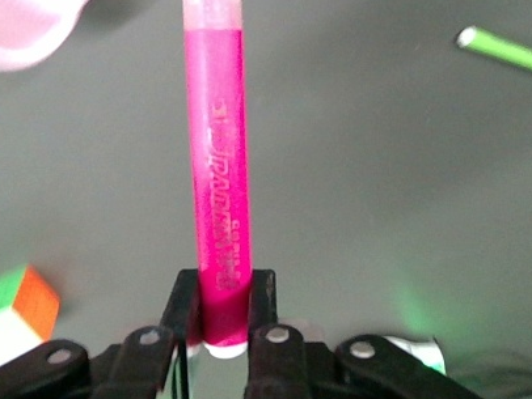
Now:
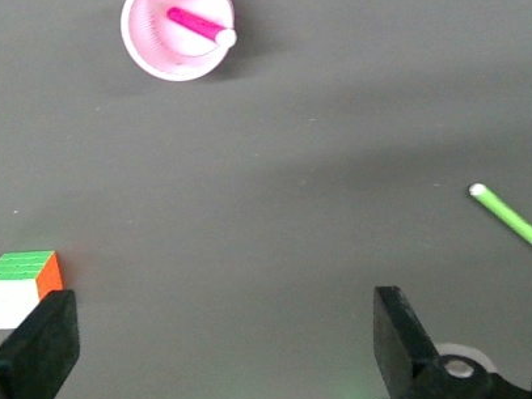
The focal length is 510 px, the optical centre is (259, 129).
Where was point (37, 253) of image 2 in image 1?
[9, 276]
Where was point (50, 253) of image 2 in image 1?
[23, 270]
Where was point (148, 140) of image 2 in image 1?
[64, 120]
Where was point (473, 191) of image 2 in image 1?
[463, 41]
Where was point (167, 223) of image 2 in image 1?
[129, 198]
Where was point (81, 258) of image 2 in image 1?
[59, 264]
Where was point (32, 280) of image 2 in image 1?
[10, 307]
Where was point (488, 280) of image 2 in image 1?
[511, 132]
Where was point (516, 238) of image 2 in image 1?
[531, 75]
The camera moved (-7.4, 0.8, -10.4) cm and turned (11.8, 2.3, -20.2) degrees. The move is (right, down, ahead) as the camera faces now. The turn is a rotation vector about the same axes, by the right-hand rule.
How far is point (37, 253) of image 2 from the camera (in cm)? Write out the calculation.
Match in image 1: (9, 276)
Lens distortion: small
Without the rotation = (9, 276) rotated by (-11.8, -2.3, 20.2) degrees = (-93, 289)
Disparity in x = -93 − 37 = -130 px
Pixels from centre = -93 − 259 = -352 px
Depth = (focal length × move right − pixels from centre × move ahead) ÷ disparity = (510 × (-7.4) − (-352) × (-10.4)) ÷ (-130) = (-3774 − 3660.8) ÷ (-130) = -7434.8 ÷ (-130) = 57.2 cm
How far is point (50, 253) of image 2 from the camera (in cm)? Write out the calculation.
Match in image 1: (23, 270)
Lens distortion: small
Without the rotation = (23, 270) rotated by (-11.8, -2.3, 20.2) degrees = (-75, 288)
Disparity in x = -75 − 50 = -125 px
Pixels from centre = -75 − 259 = -334 px
Depth = (focal length × move right − pixels from centre × move ahead) ÷ disparity = (510 × (-7.4) − (-334) × (-10.4)) ÷ (-125) = (-3774 − 3473.6) ÷ (-125) = -7247.6 ÷ (-125) = 58.0 cm
